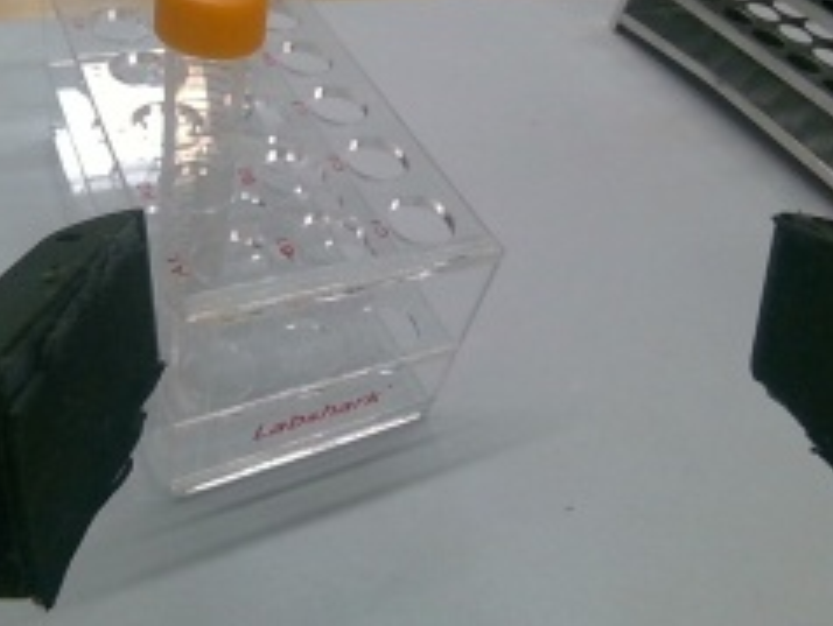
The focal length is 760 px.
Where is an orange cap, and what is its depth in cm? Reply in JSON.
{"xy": [211, 12], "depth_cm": 13.6}
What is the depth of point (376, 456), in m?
0.21
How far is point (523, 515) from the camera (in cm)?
21.1
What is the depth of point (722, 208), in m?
0.34
